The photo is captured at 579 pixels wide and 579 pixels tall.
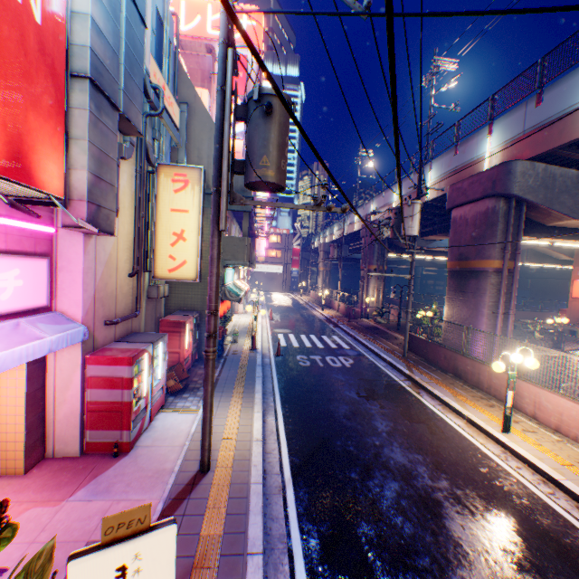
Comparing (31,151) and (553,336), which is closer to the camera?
(31,151)

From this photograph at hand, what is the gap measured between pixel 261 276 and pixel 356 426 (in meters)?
52.0

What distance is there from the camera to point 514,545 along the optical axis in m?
4.74

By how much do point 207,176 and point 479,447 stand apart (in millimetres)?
13094

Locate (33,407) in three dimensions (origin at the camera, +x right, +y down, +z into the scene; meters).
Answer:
(-4.81, 2.22, 5.45)

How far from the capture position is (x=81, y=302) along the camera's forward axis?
5.73 meters

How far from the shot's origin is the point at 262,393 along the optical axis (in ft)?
32.7

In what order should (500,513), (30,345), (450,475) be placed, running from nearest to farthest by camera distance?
(30,345) < (500,513) < (450,475)

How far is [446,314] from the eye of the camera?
15.6 m

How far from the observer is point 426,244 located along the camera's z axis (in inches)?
1045

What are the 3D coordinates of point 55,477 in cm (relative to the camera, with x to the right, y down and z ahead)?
(-430, 345, 532)

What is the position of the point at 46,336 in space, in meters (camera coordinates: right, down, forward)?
(-3.97, 0.76, 4.73)

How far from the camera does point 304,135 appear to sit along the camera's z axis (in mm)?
2504

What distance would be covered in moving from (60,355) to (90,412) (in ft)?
4.39

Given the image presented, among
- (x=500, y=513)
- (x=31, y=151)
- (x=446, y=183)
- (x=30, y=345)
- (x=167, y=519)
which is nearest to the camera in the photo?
(x=167, y=519)

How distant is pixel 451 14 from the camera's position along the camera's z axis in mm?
3010

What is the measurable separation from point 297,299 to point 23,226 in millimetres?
40521

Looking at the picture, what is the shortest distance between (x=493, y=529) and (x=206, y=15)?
4484 cm

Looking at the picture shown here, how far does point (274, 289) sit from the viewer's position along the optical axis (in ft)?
196

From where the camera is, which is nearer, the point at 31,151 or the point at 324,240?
the point at 31,151

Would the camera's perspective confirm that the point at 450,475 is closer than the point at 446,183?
Yes

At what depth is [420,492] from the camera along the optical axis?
579 centimetres

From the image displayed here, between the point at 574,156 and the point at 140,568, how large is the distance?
1722 cm
